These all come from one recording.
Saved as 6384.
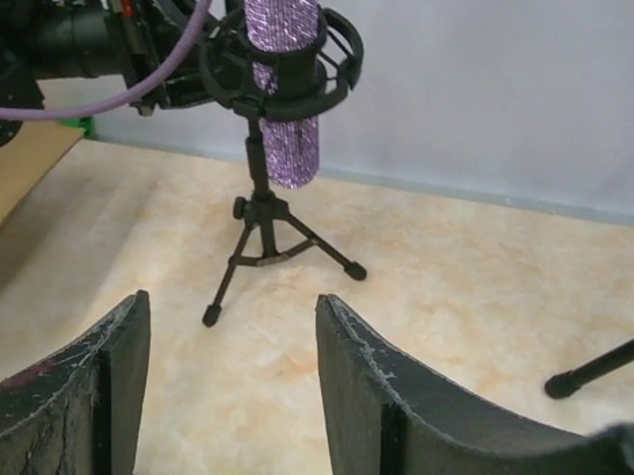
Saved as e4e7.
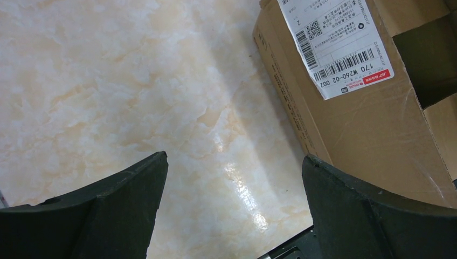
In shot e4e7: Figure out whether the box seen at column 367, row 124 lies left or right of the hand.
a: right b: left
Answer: a
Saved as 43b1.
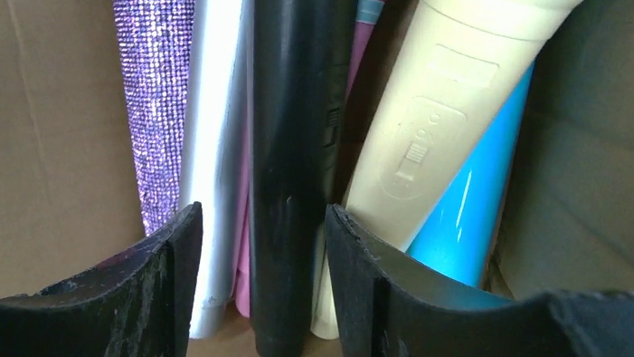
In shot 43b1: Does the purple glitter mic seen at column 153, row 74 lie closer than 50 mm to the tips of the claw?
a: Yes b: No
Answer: b
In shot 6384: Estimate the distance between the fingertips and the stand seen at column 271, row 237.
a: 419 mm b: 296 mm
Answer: a
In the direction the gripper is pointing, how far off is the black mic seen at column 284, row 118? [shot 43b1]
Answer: 15 mm
